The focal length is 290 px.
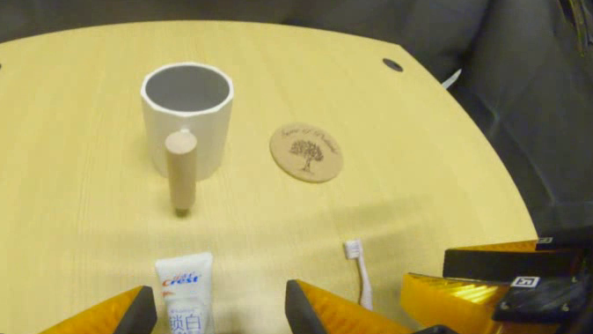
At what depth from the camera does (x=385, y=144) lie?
0.39 meters

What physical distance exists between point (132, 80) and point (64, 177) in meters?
0.20

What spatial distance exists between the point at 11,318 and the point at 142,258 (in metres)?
0.14

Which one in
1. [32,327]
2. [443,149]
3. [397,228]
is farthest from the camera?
[443,149]

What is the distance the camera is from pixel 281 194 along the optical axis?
0.27 metres

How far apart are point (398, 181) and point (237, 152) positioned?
0.676ft

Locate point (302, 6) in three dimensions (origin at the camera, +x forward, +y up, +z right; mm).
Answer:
(535, 403, 39)

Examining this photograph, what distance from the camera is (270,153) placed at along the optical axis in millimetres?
304

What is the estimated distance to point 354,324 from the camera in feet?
0.33

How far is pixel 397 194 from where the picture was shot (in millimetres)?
326

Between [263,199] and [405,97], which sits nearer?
[263,199]

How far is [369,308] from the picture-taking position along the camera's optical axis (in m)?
0.21

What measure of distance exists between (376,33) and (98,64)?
651 millimetres

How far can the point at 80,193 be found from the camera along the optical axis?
0.639 feet

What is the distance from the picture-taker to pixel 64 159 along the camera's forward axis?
20.9cm

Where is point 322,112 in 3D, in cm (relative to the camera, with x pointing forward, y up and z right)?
(39.1, 8.7, 3.9)

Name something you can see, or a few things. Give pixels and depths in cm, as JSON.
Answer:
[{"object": "desk", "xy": [8, 192], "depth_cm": 15.8}]

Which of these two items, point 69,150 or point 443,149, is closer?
point 69,150
